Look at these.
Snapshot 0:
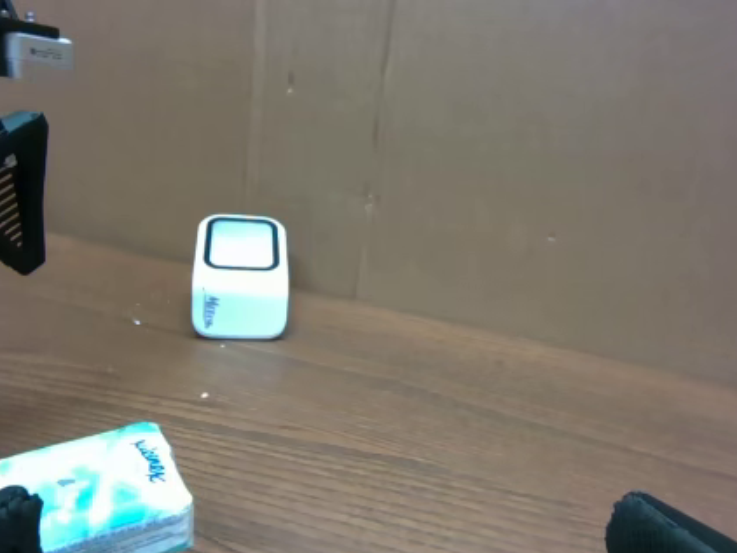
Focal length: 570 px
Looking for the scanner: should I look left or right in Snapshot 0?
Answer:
left
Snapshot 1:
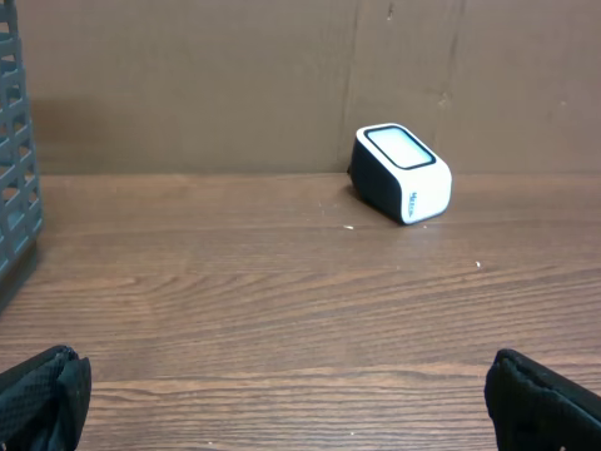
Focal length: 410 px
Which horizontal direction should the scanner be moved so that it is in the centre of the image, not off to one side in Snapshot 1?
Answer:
left
